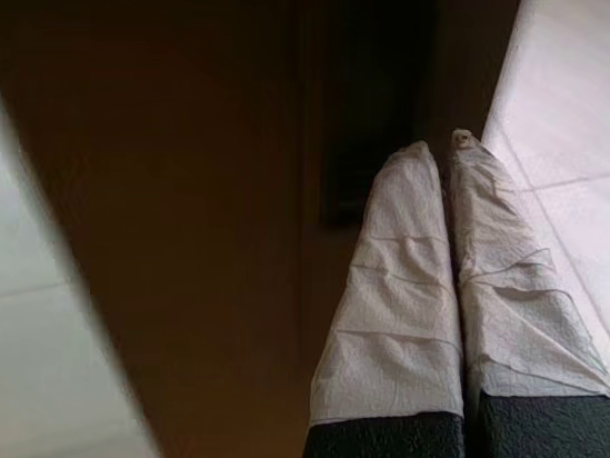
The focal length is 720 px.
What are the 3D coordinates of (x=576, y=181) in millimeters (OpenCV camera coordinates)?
(578, -98, 1489)

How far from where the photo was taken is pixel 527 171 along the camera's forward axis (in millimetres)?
1495

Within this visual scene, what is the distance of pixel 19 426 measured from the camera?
119.0 centimetres

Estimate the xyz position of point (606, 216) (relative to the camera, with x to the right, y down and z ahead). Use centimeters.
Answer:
(62.3, -2.4, 144.1)

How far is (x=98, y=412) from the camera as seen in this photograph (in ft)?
3.942

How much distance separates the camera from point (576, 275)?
135.1cm

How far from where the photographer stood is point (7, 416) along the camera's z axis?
1.196m

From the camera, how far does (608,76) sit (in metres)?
1.676

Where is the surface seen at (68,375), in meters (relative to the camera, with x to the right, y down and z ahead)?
(-0.386, 0.242, 1.238)

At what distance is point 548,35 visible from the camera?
68.98 inches

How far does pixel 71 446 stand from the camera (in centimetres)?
117.1

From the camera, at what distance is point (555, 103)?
161.7 cm
